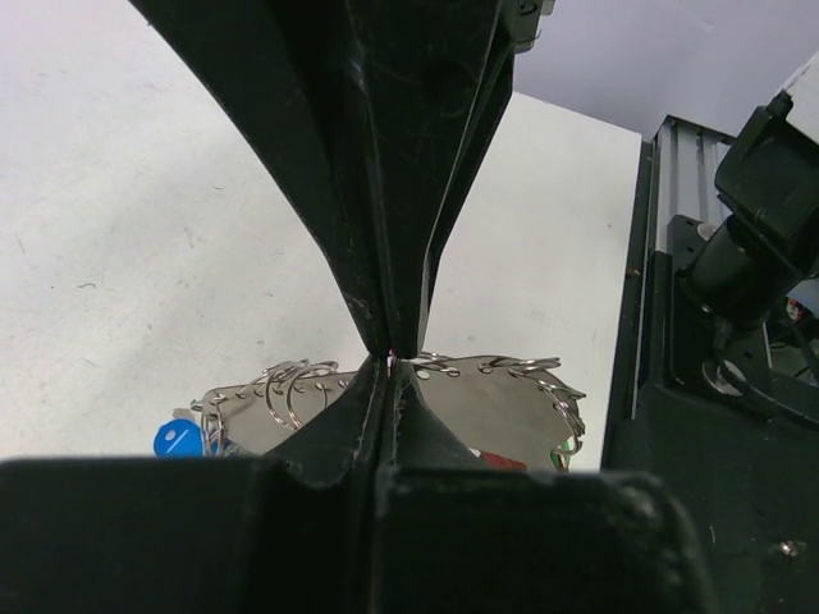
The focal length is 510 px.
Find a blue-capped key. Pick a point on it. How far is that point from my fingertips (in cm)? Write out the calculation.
Where the fingertips would meet: pixel (389, 370), depth ~ 14.9 cm
Blue-capped key: pixel (177, 438), depth ~ 24.7 cm
Ahead = object depth - fingertip depth = 24.7 - 14.9 = 9.8 cm
Right of the fingertips ~ -10.8 cm
Down from the fingertips ~ 4.5 cm
Distance = sqrt(ahead**2 + right**2 + down**2) = sqrt(9.8**2 + (-10.8)**2 + 4.5**2) = 15.3 cm
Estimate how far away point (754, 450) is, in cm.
30.2
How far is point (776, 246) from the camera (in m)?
0.30
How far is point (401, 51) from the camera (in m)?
0.07
